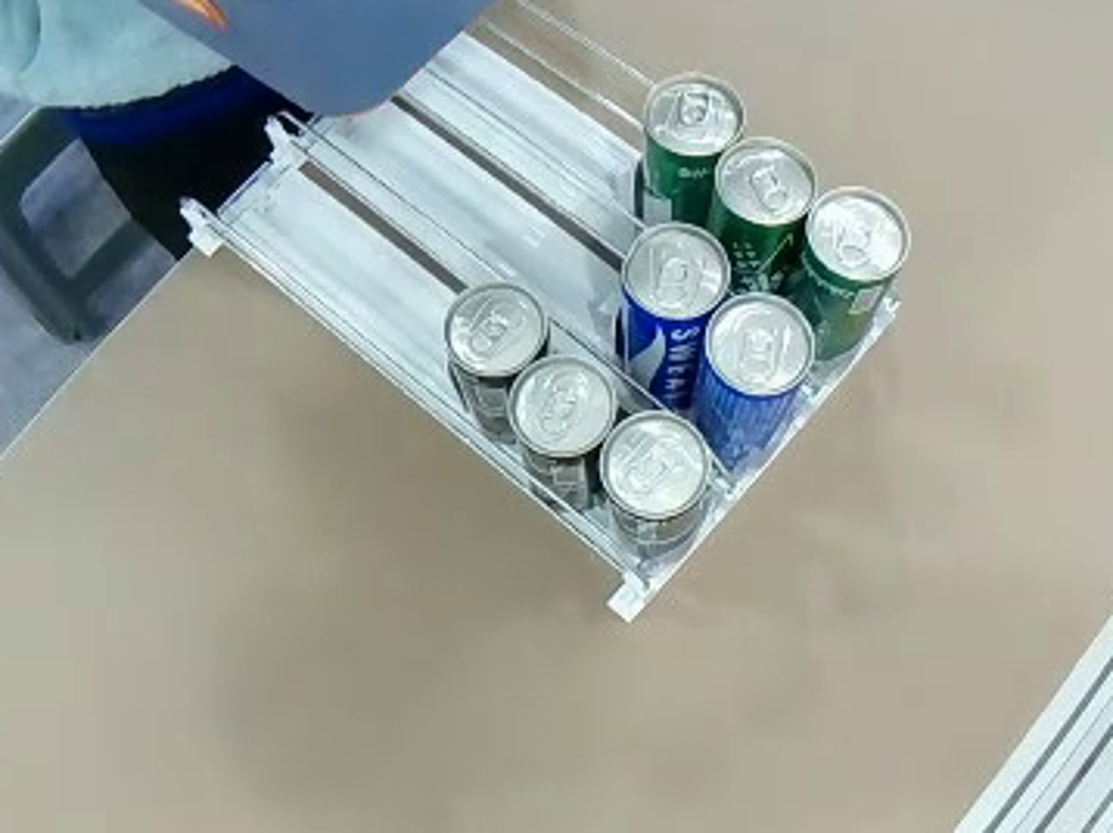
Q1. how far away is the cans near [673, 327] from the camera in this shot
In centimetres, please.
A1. 52.3 cm.

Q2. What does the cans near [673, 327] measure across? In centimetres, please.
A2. 4.1 cm.

